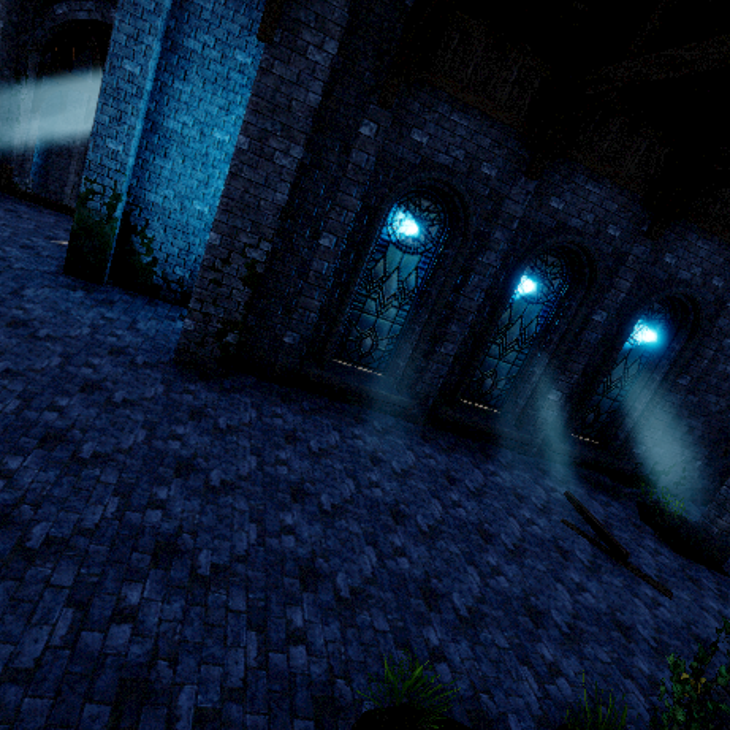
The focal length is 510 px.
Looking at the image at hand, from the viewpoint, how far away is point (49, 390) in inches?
265

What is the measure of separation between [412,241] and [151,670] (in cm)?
816

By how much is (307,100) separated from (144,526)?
256 inches

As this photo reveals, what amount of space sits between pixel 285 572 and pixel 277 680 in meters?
1.26

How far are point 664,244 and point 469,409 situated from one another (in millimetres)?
5221

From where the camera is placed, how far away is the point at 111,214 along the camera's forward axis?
10.8m

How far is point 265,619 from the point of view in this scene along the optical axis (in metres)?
4.62

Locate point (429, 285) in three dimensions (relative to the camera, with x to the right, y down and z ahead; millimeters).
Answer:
(1308, -1567, 10226)

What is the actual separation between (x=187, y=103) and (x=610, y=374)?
11.1m

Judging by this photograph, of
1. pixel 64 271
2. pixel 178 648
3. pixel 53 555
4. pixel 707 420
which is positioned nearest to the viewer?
pixel 178 648

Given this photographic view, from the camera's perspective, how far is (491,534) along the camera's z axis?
7764 millimetres

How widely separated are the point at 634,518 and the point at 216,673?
980 cm

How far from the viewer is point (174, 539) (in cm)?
512

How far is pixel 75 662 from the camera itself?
11.9ft

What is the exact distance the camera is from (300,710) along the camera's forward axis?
3942mm

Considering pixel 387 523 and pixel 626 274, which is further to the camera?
pixel 626 274

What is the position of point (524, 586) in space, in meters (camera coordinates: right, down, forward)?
(2.17, 3.02, 6.79)

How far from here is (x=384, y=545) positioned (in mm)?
6414

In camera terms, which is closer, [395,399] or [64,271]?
[395,399]

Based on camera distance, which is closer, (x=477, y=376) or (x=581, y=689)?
(x=581, y=689)

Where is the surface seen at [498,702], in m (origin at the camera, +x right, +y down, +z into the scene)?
(1.29, 3.26, 4.78)

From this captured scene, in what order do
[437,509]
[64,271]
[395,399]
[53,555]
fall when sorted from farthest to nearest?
[64,271]
[395,399]
[437,509]
[53,555]

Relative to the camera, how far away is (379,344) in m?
10.6
